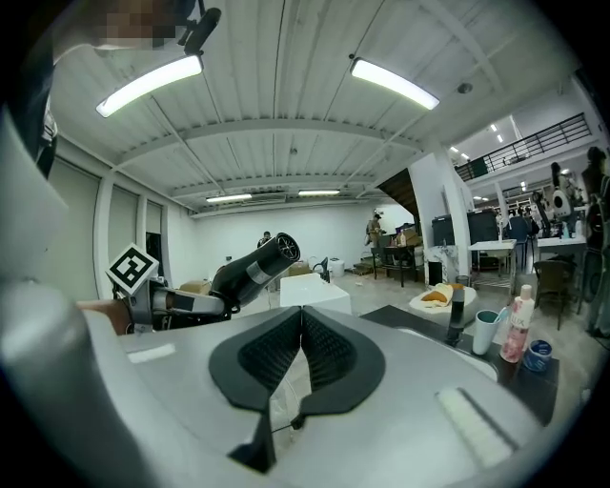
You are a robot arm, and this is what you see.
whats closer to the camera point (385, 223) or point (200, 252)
point (200, 252)
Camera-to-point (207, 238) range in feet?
15.0
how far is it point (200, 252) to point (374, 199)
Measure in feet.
22.9
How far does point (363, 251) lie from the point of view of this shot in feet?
17.6
